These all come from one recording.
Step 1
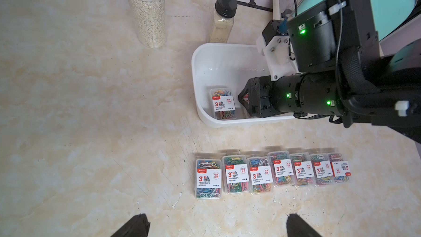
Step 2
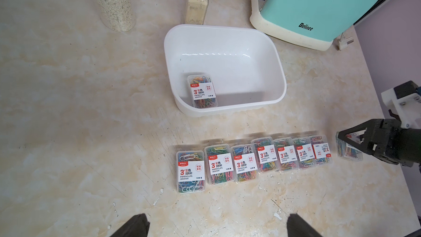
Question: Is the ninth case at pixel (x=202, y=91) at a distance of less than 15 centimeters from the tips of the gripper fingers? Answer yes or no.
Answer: No.

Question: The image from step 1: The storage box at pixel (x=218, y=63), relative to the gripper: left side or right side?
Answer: Right.

